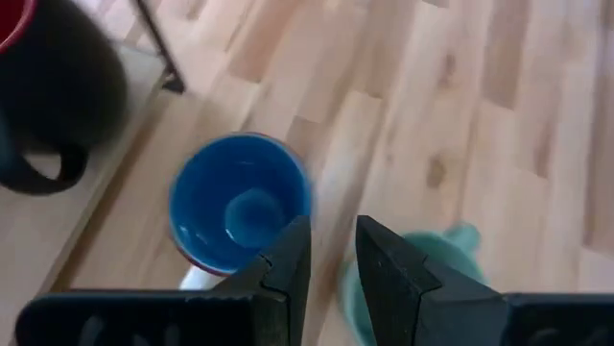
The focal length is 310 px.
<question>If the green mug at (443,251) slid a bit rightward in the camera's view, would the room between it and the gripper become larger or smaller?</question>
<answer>larger</answer>
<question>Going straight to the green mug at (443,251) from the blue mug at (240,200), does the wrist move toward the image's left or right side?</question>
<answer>right</answer>
